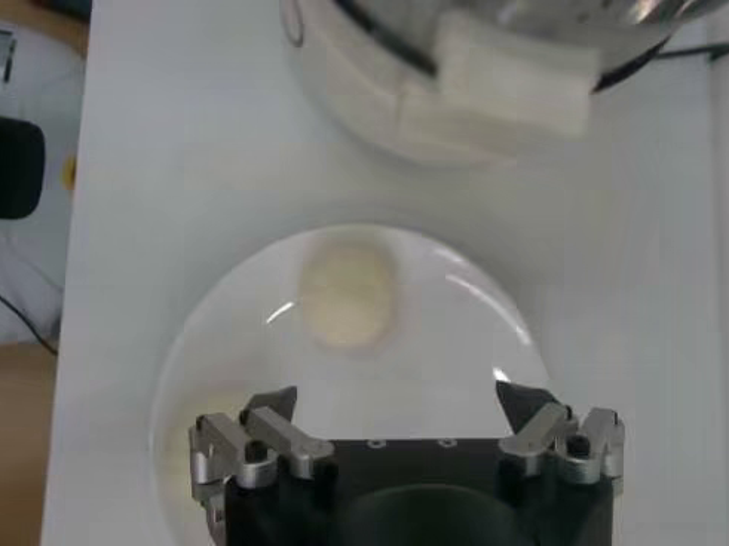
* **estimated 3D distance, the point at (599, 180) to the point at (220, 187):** 34.4 cm.
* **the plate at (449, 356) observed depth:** 40.6 cm.
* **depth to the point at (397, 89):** 30.9 cm.
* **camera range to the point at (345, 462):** 15.4 cm.
